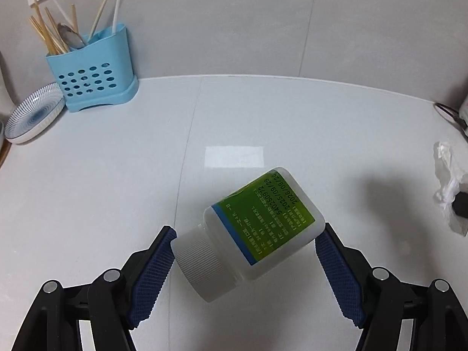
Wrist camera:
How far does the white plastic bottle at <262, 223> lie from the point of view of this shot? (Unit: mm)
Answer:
The camera is 101 mm from the white plastic bottle at <262, 223>.
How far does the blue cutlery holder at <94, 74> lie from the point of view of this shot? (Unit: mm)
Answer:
The camera is 316 mm from the blue cutlery holder at <94, 74>.
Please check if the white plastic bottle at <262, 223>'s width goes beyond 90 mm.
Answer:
No.
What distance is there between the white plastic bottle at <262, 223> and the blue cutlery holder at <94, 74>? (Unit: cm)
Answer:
I get 39.2 cm.
